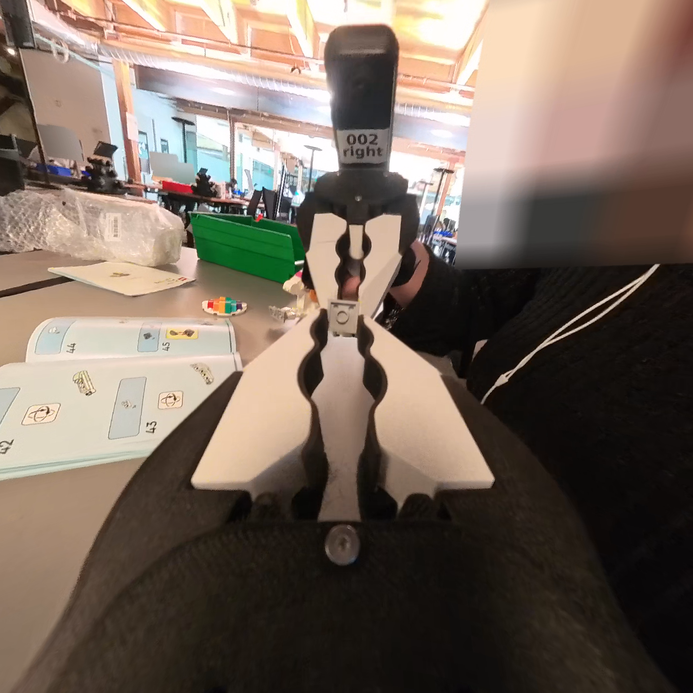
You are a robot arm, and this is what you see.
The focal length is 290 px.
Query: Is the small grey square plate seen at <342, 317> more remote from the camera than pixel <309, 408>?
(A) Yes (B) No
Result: A
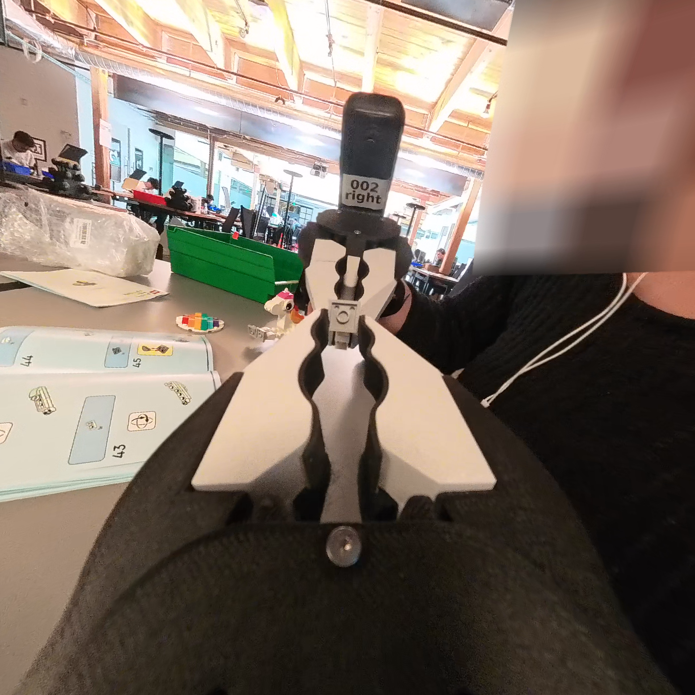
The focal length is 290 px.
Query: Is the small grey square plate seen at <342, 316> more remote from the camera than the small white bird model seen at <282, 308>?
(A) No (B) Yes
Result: A
